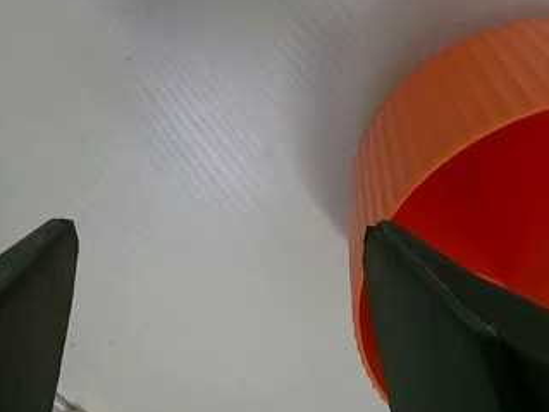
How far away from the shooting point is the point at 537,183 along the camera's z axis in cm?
23.1

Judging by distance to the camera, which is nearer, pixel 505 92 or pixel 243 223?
pixel 505 92

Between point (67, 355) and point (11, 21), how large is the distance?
0.185 metres

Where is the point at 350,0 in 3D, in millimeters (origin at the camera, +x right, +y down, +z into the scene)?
(29, -79, 259)

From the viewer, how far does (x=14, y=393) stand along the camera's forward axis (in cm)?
10.7

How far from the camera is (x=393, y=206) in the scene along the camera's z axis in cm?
19.7

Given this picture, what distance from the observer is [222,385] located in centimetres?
37.1

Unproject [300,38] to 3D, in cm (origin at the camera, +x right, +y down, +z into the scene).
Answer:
(1.0, -6.7, 26.8)

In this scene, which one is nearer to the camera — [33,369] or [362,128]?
[33,369]

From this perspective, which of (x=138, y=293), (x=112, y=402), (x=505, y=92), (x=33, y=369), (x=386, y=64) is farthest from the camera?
(x=112, y=402)

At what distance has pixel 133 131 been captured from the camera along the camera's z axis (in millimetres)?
294

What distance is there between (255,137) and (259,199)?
0.031 m

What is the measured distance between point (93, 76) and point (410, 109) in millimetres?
134

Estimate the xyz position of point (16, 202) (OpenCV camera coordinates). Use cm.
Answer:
(-12.3, -0.2, 31.8)

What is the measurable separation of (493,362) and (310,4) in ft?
0.663

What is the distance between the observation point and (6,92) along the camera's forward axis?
0.943ft

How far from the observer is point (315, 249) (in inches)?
12.64

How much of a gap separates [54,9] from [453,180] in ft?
0.564

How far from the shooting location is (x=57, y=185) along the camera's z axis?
311 millimetres

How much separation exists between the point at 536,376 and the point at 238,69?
0.722 ft

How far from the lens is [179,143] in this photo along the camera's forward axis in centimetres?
29.6

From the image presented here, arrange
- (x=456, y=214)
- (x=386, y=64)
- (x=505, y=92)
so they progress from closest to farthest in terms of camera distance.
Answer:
(x=505, y=92)
(x=456, y=214)
(x=386, y=64)

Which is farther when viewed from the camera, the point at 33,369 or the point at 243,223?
the point at 243,223
